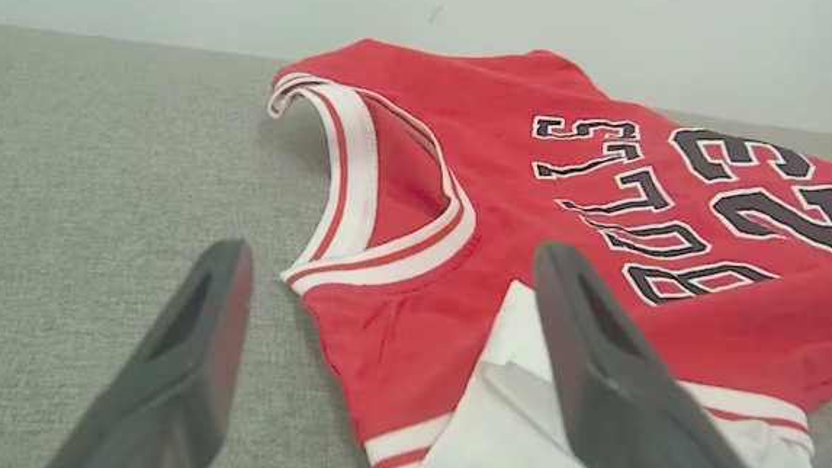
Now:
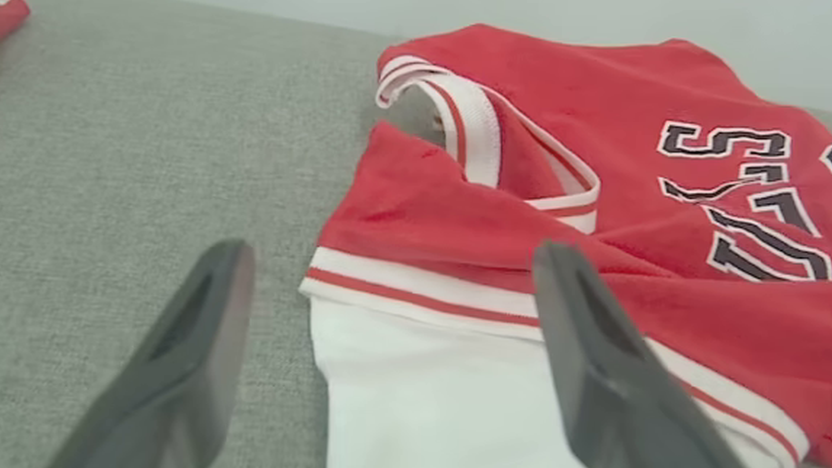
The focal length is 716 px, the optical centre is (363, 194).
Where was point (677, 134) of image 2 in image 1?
[546, 125]
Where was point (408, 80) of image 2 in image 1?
[294, 91]
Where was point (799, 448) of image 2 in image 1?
hidden
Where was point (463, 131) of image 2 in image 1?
[343, 133]
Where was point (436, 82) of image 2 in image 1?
[320, 91]
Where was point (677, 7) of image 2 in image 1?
[543, 28]
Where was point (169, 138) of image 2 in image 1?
[80, 150]
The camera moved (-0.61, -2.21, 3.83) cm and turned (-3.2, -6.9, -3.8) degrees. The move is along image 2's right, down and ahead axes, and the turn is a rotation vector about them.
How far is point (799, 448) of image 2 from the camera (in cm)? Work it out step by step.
In image 1: hidden, so can't triangulate
Estimated depth: about 20.4 cm
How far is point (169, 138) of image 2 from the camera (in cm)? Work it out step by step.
In image 1: (80, 150)
Lens distortion: small
With the camera's turn undone = (80, 150) rotated by (3.2, 6.9, 3.8) degrees = (179, 97)
Parallax in y = 97 - 138 = -41 px
Pixels from centre = 97 - 194 = -97 px
Depth = (focal length * move down - pixels from centre * move ahead) / parallax = (716 * (-2.21) - (-97) * 3.83) / (-41) = (-1582.36 - (-371.51)) / (-41) = -1210.85 / (-41) = 29.5 cm
